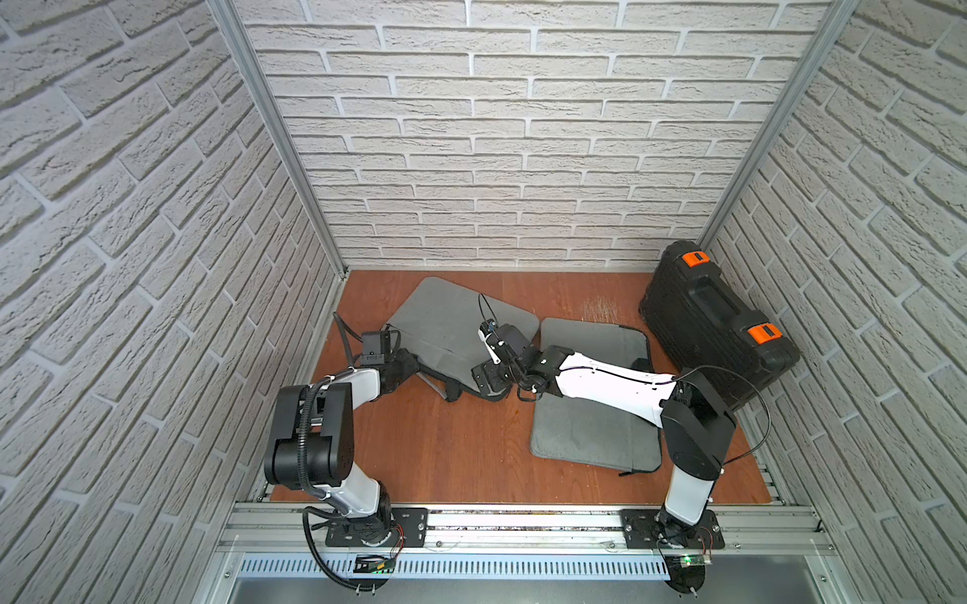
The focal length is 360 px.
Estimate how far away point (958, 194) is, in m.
0.527
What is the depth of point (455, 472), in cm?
83.1
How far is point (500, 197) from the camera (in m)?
1.067
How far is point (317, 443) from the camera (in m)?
0.470
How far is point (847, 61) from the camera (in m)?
0.708
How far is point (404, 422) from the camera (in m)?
0.906
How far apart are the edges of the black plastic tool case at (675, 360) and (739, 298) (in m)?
0.241
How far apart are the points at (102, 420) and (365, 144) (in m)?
0.750
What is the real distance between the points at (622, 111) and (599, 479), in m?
0.862
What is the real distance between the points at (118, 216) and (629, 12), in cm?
94.4
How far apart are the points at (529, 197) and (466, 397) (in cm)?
59.4
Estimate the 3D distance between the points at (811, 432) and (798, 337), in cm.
20.4
